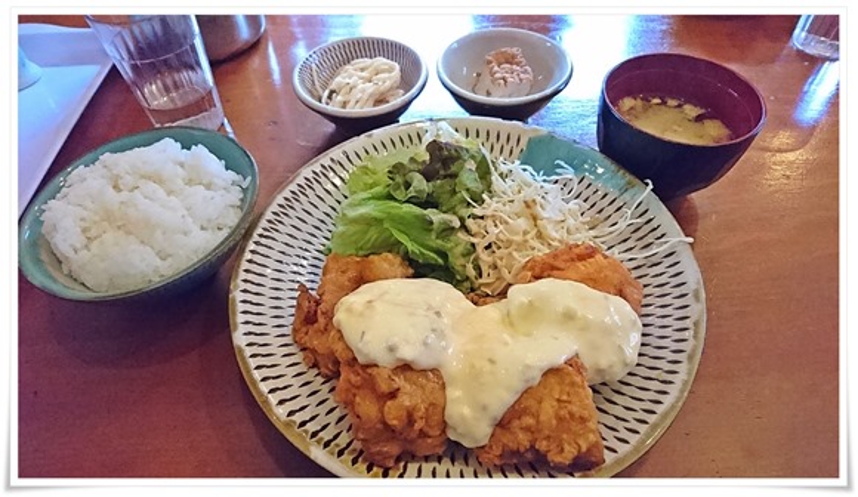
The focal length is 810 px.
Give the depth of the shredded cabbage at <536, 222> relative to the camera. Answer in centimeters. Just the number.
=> 47.1
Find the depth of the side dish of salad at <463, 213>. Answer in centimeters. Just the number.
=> 46.8
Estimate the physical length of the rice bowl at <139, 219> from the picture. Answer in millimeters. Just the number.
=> 138
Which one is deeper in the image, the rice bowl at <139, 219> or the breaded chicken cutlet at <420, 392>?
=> rice bowl
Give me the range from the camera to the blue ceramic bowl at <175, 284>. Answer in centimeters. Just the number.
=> 41.0
